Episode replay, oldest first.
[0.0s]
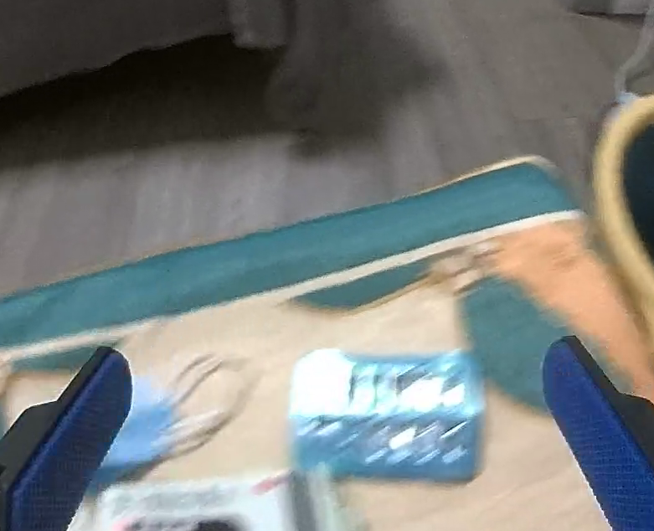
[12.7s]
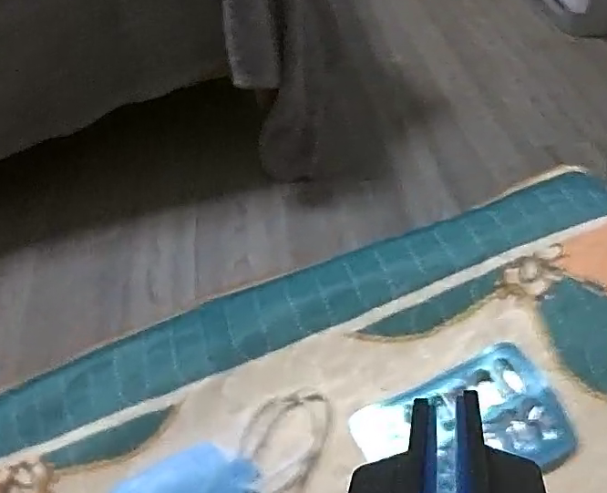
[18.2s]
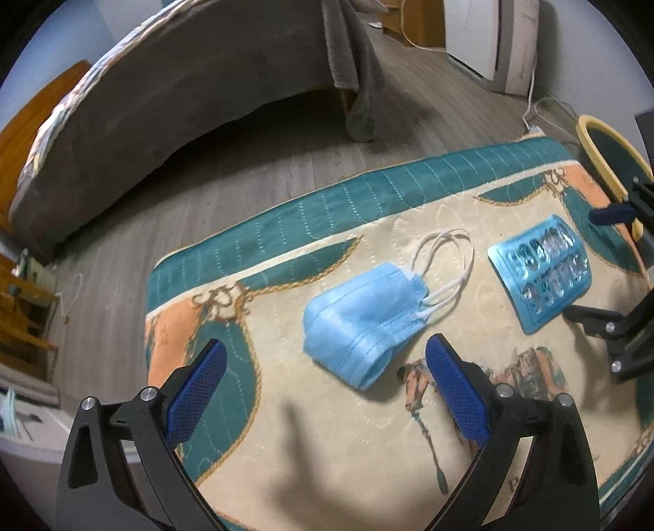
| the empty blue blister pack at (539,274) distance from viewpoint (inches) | 5.3 |
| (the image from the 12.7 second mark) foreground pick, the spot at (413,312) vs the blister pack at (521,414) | blister pack at (521,414) |
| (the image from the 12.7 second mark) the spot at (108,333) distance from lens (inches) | 25.8 |
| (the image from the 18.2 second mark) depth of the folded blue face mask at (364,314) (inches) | 5.3 |
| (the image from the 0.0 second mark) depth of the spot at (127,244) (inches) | 26.1 |
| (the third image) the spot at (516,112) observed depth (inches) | 21.9 |
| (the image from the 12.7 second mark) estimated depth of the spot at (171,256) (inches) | 28.2 |
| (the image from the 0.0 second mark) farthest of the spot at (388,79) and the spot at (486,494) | spot at (388,79) |
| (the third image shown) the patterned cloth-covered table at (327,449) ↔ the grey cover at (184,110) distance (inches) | 28.3 |
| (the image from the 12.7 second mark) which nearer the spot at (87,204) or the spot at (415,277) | spot at (415,277) |
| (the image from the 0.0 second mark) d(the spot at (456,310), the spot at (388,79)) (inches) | 23.2 |
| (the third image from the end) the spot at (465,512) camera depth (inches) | 9.3 |
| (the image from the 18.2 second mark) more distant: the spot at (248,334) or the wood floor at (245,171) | wood floor at (245,171) |
